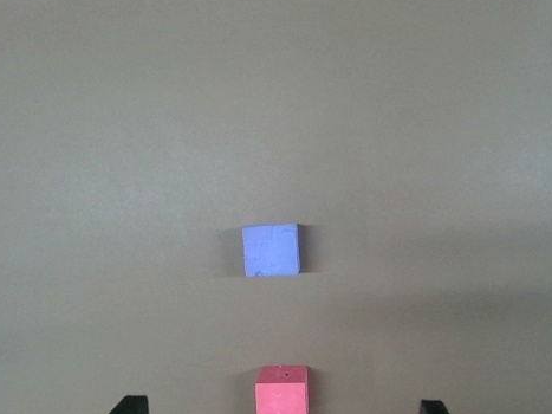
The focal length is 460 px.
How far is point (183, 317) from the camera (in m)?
0.599
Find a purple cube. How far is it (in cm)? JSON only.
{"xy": [270, 250], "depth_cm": 52.6}
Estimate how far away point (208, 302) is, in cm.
59.6
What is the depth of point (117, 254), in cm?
59.2
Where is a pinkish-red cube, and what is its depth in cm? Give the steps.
Pixel: (281, 398)
Edge pixels: (255, 398), (309, 398)
Apparent span = 309 - 255 = 54 px
True span ≈ 6.3 cm
Depth = focal length · true span / apparent span = 460 · 6.3 / 54 = 53.7 cm
